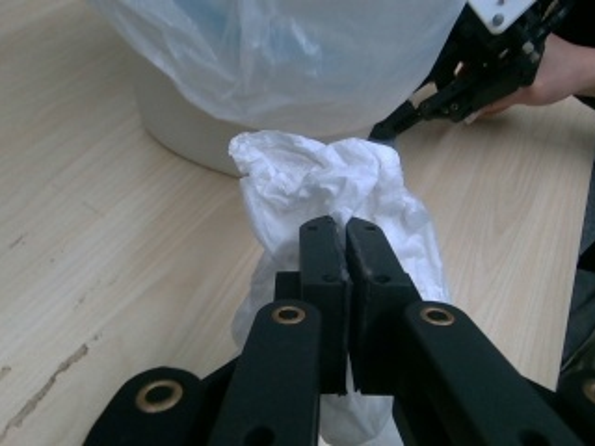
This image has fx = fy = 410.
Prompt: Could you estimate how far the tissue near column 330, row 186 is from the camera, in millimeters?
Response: Approx. 124 mm.

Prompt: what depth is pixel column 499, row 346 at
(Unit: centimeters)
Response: Approx. 27.7 cm.

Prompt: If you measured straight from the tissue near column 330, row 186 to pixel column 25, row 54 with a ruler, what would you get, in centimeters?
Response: Approx. 34.7 cm.

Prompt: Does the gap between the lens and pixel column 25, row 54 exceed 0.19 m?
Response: Yes.

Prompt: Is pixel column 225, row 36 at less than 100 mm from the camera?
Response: No.

